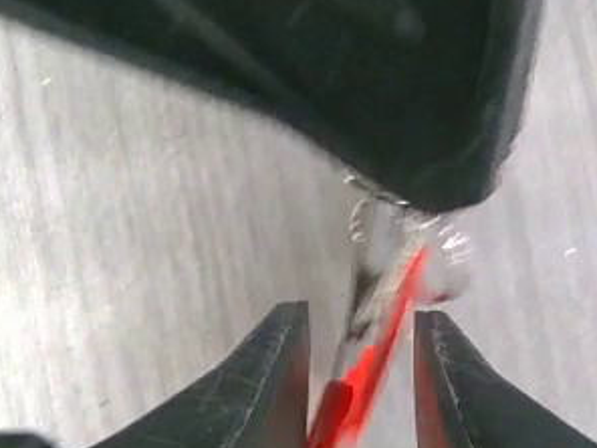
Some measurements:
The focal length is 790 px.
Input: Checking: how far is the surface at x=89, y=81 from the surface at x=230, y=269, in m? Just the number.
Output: 0.075
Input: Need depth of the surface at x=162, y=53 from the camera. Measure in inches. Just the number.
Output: 3.4
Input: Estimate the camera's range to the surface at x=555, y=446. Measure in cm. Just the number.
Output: 7.9
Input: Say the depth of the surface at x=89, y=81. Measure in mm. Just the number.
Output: 259
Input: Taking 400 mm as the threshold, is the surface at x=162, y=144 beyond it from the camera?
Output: No.
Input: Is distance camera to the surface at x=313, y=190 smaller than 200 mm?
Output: No.
